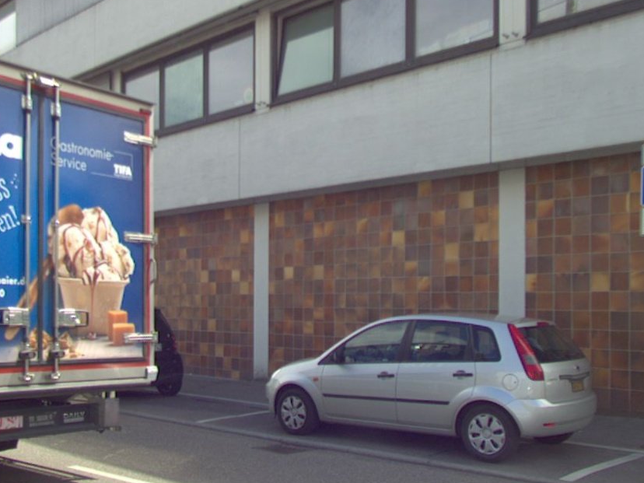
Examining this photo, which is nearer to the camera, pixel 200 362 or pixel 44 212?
pixel 44 212

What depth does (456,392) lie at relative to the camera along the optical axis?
8032 mm

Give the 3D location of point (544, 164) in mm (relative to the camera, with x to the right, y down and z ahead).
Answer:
(3055, -1021, 11384)

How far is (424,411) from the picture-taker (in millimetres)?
8243

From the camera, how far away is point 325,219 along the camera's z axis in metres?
14.1

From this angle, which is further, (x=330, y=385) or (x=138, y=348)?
(x=330, y=385)

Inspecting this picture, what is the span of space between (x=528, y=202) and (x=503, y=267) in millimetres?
962

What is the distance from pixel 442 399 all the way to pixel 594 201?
13.8 ft

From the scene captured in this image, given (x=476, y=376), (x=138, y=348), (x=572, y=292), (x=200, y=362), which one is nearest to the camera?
(x=138, y=348)

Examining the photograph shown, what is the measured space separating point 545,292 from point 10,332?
8452mm

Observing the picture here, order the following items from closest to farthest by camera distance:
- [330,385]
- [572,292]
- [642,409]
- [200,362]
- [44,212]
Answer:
[44,212] < [200,362] < [330,385] < [642,409] < [572,292]

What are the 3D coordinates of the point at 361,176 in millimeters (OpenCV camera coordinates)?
(598, -1013, 12811)

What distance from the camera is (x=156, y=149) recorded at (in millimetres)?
5619

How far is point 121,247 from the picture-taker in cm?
522

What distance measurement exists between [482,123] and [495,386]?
473 centimetres

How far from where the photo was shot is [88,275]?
4.92 meters

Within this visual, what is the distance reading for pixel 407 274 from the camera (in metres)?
12.8

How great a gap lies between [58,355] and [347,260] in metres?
9.19

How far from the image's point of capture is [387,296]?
13.1m

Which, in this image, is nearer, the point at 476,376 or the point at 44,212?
the point at 44,212

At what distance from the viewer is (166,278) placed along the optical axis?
5590mm

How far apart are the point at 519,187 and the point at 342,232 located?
3305 mm

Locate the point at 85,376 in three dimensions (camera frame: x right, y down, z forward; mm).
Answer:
(-1551, 853, 4892)
